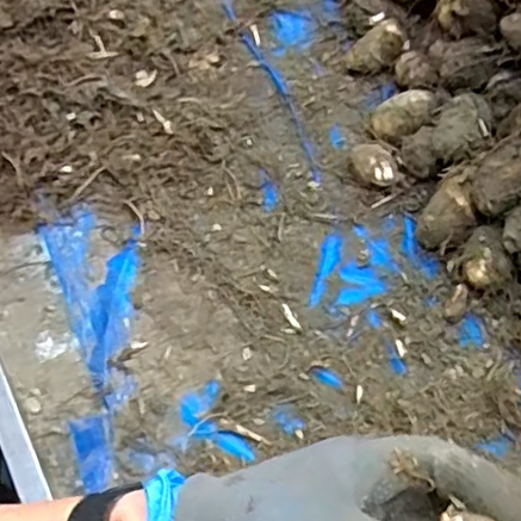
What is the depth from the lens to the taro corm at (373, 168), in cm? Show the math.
Edges: (349, 165), (397, 166)
Physical span across the line of sight ≈ 4.0 cm
Span in pixels = √((397 − 349)² + (166 − 165)²) = 48 px
Focal length ≈ 700 px
Distance = focal length × physical span ÷ span in pixels = 700 × 4.0 ÷ 48 = 58.3 cm
